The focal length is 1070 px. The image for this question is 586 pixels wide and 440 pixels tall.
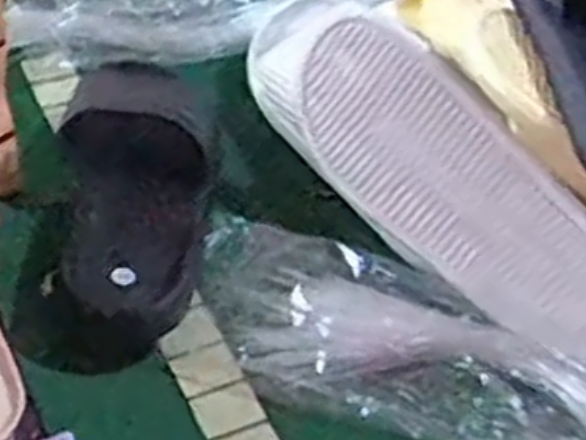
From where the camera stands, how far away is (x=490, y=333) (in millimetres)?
656

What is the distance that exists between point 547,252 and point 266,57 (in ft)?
0.87

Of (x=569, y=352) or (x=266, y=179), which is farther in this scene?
(x=266, y=179)

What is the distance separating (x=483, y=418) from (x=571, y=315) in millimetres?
82

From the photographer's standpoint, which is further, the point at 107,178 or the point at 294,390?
the point at 107,178

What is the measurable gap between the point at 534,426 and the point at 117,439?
239 mm

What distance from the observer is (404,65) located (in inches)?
26.94

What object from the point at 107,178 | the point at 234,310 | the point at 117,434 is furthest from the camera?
the point at 107,178

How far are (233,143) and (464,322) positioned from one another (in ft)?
0.74

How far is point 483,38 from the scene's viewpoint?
649 millimetres

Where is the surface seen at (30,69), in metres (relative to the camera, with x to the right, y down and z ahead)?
(-0.205, -0.117, 0.822)

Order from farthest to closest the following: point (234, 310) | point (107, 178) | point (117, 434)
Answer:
point (107, 178) > point (234, 310) > point (117, 434)

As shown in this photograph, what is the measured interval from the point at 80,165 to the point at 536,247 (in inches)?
12.54

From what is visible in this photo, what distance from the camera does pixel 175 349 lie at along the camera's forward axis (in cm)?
65.8

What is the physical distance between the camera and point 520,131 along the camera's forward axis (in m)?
0.64

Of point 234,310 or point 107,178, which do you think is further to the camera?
point 107,178

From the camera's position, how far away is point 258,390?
0.64 meters

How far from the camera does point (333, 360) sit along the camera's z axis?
0.65 meters

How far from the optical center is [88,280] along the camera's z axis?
0.67 metres

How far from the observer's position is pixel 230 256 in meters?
0.71

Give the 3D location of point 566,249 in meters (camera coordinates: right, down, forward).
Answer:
(0.163, 0.017, 0.651)

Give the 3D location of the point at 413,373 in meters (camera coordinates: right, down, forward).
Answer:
(0.072, 0.091, 0.647)
